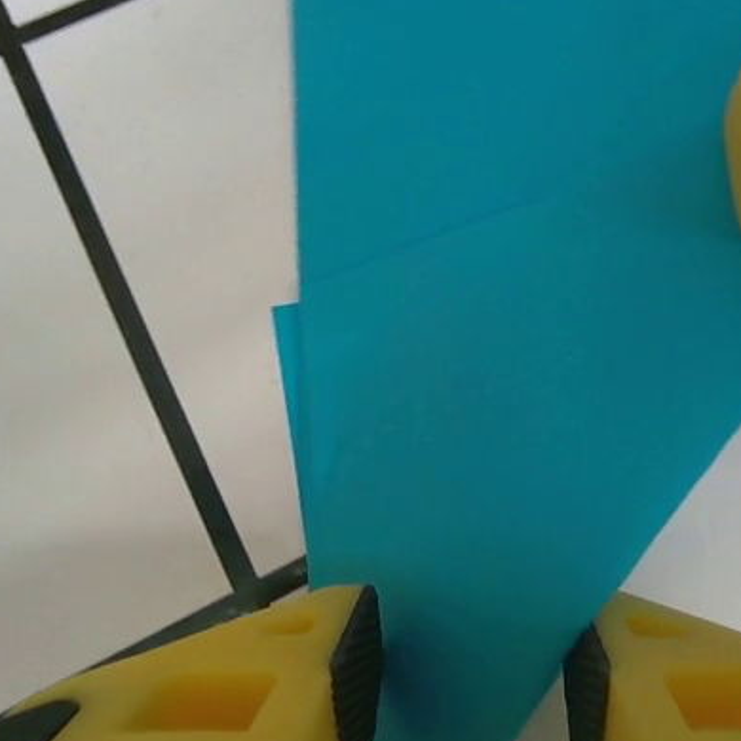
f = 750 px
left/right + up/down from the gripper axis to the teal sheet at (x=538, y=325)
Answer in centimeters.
Right 0.9 centimeters, up 2.8 centimeters.
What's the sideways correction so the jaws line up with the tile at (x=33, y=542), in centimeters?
Left 6.3 centimeters.
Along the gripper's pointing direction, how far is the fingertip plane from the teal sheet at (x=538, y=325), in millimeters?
About 28 millimeters.
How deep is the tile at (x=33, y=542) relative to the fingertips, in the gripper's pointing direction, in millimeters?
About 15 millimeters.
